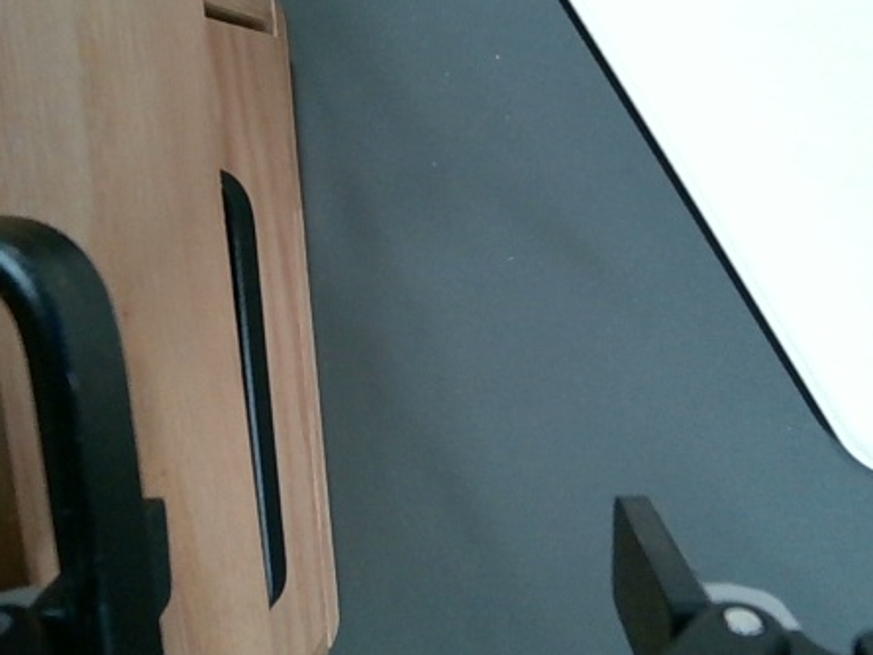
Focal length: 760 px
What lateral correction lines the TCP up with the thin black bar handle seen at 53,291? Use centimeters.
The horizontal offset in the image from the tool tip to the thin black bar handle seen at 53,291 is 4.4 cm to the left.
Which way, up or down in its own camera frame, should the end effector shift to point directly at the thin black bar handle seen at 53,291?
To be aimed dead at the thin black bar handle seen at 53,291, I should move in my camera view up.
